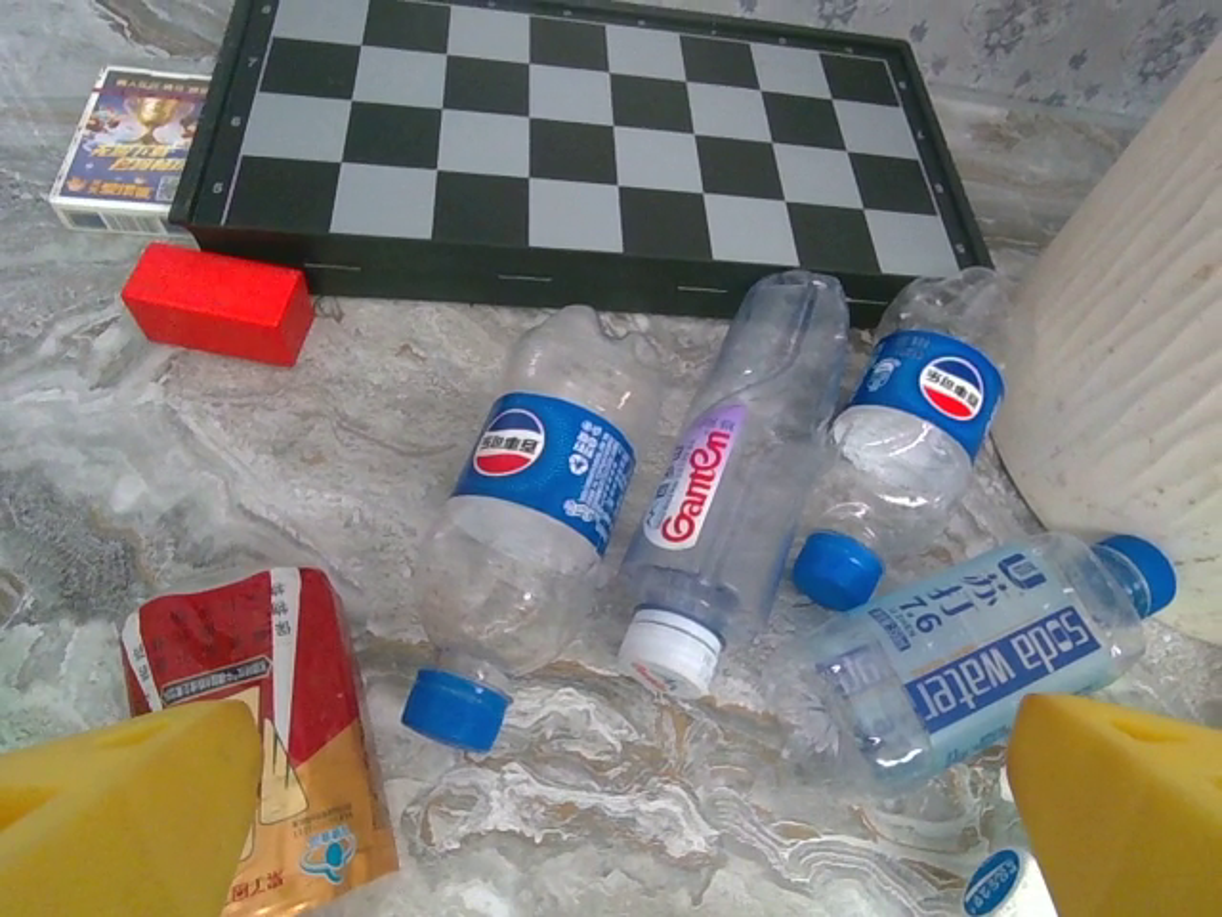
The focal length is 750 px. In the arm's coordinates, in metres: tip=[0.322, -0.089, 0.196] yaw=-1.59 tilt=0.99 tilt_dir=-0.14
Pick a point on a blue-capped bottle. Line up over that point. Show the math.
Blue-capped bottle: at (974, 660)
Going straight down, the gripper lands at: (531, 840)
Error right in the picture ≈ 0.134 m
Error up in the picture ≈ 0.050 m
Picture right, in the arm's axes = (cos(yaw), sin(yaw)) = (cos(-1.59), sin(-1.59)) = (-0.019, -1.000)
Picture up, in the arm's axes = (-sin(yaw), cos(yaw)) = (1.000, -0.019)
Move = error right × picture right + error up × picture up = 0.134 × (-0.019, -1.000) + 0.050 × (1.000, -0.019) = (0.047, -0.135) m
Target = tip + move = (0.322, -0.089) + (0.047, -0.135) = (0.369, -0.224) m
Length of the move = √(0.047² + (-0.135)²) = 0.143 m
Lined up before moving (within 0.02 m)? 0.143 ≥ 0.02, so no
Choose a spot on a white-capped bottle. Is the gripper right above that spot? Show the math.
White-capped bottle: at (736, 478)
Going straight down, the gripper lands at: (531, 840)
Error right in the picture ≈ 0.060 m
Error up in the picture ≈ 0.111 m
Picture right, in the arm's axes = (cos(yaw), sin(yaw)) = (cos(-1.59), sin(-1.59)) = (-0.019, -1.000)
Picture up, in the arm's axes = (-sin(yaw), cos(yaw)) = (1.000, -0.019)
Move = error right × picture right + error up × picture up = 0.060 × (-0.019, -1.000) + 0.111 × (1.000, -0.019) = (0.110, -0.062) m
Target = tip + move = (0.322, -0.089) + (0.110, -0.062) = (0.432, -0.151) m
Length of the move = √(0.110² + (-0.062)²) = 0.126 m
Lined up (within 0.02 m)? 0.126 ≥ 0.02, so no
